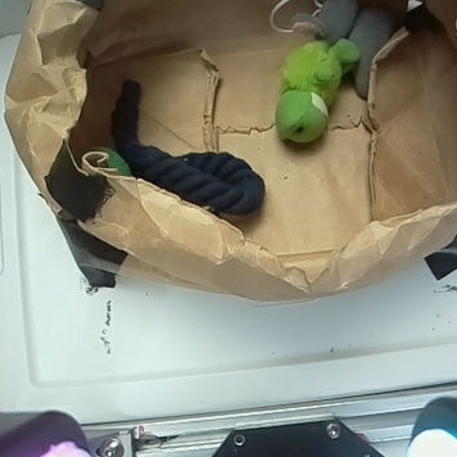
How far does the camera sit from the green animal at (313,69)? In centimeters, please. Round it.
Close to 26 centimeters.
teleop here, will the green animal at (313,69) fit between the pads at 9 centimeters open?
Yes.
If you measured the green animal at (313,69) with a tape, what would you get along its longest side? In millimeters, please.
67 millimeters.
